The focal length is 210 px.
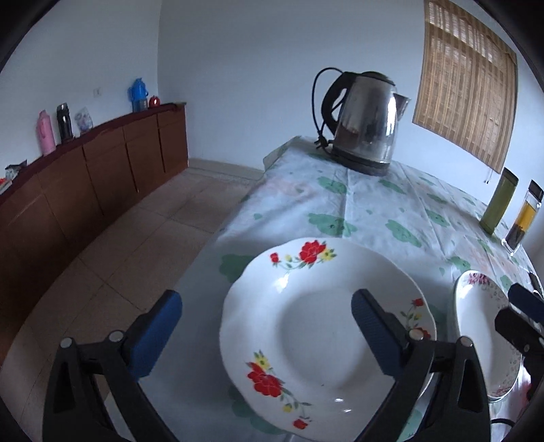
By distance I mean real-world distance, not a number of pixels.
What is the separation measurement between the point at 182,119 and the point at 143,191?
0.858 m

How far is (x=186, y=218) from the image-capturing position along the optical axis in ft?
5.032

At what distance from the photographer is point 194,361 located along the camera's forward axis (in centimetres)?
12.8

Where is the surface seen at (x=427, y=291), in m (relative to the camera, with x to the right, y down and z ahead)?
(0.193, 0.071, 0.186)

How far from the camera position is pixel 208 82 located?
62.18 inches

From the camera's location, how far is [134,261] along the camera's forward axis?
114.9 cm

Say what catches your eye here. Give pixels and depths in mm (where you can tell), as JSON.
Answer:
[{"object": "brown sideboard", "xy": [102, 170], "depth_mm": 1177}, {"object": "steel kettle", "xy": [363, 126], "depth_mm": 390}, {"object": "green flask", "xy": [497, 201]}, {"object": "glass tea bottle", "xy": [521, 218]}]

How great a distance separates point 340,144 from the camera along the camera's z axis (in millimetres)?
443

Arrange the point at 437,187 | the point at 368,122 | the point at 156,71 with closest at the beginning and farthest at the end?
the point at 368,122 < the point at 437,187 < the point at 156,71

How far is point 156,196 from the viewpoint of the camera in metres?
1.744

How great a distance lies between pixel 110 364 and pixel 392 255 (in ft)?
0.938

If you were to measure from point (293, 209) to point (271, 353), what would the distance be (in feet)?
0.655

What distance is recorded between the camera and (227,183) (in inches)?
78.20

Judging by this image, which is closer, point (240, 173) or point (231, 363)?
point (231, 363)

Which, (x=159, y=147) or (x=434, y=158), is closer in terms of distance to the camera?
(x=434, y=158)

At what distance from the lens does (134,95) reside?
1.448 metres

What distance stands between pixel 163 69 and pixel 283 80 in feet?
4.628

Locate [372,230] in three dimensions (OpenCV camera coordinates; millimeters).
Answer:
(151, -3, 267)
